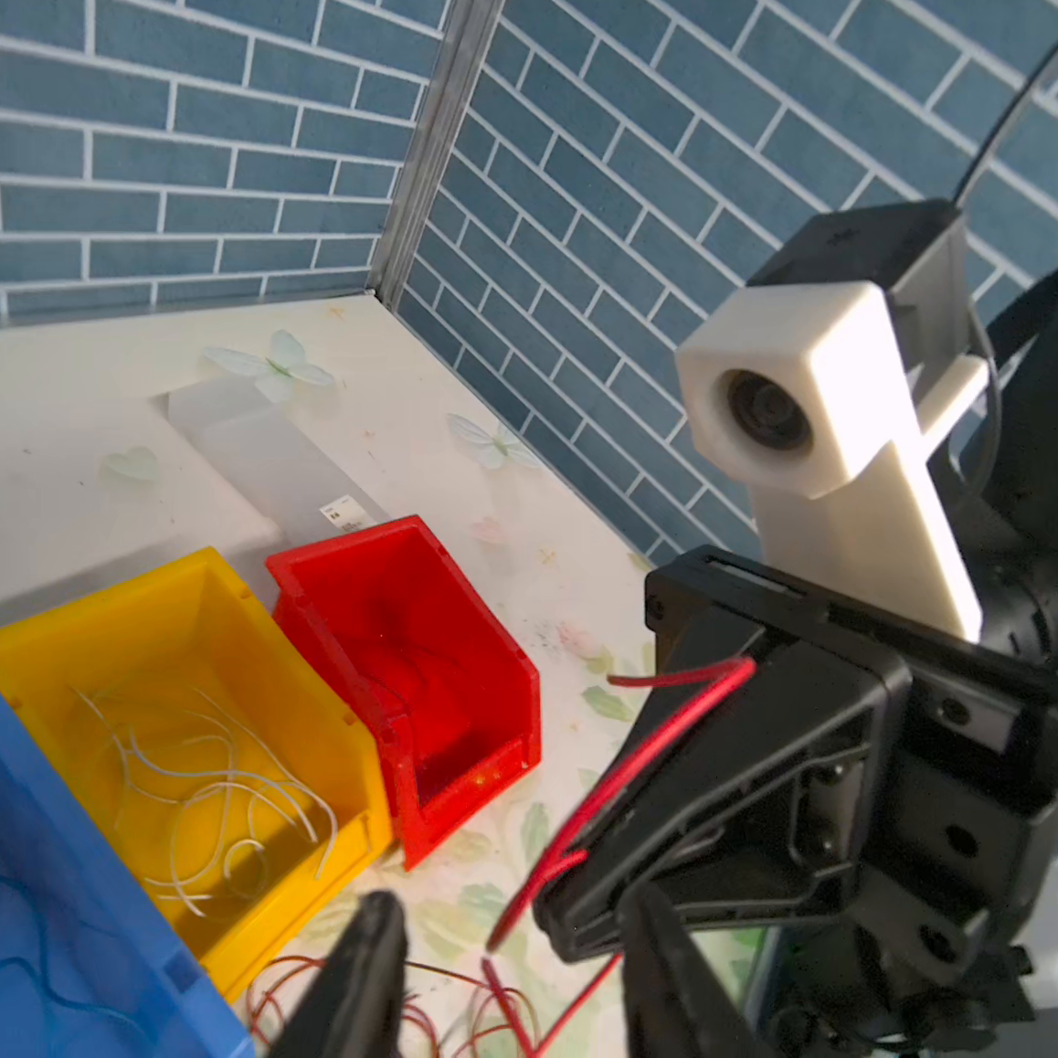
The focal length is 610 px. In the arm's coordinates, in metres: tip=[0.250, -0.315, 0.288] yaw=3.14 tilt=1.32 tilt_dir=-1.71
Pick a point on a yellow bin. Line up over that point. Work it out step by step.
Yellow bin: at (103, 610)
Where the gripper would land: below the image
Offset right in the image ≈ -0.120 m
Offset up in the image ≈ 0.162 m
Image right, in the arm's axes = (cos(yaw), sin(yaw)) = (cos(3.14), sin(3.14)) = (-1.000, 0.002)
Image up, in the arm's axes = (-sin(yaw), cos(yaw)) = (-0.002, -1.000)
Move = offset right × image right + offset up × image up = -0.120 × (-1.000, 0.002) + 0.162 × (-0.002, -1.000) = (0.120, -0.162) m
New position = tip + move = (0.250, -0.315) + (0.120, -0.162) = (0.370, -0.477) m
Length of the move = √(0.120² + (-0.162)²) = 0.202 m
Lined up to begin with (within 0.02 m)? 0.202 ≥ 0.02, so no
